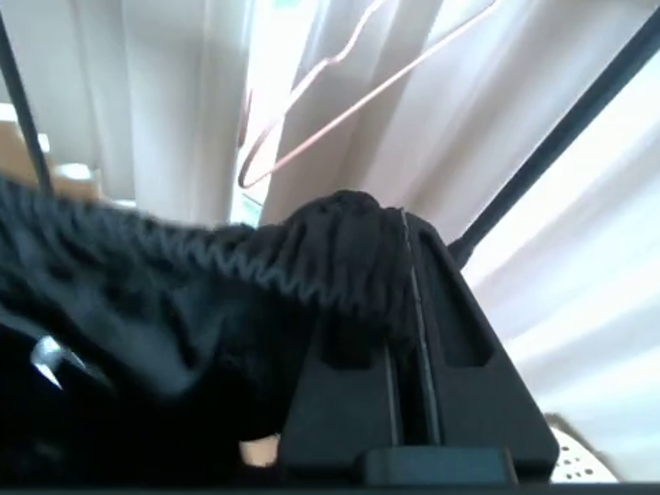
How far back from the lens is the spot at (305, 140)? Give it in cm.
The spot at (305, 140) sits about 80.3 centimeters away.

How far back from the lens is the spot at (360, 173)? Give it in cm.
The spot at (360, 173) sits about 81.5 centimeters away.

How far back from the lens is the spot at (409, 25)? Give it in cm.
The spot at (409, 25) sits about 56.7 centimeters away.

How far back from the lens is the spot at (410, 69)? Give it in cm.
The spot at (410, 69) sits about 62.0 centimeters away.

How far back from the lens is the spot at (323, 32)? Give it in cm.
The spot at (323, 32) sits about 62.9 centimeters away.

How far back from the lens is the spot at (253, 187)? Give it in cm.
The spot at (253, 187) sits about 98.5 centimeters away.

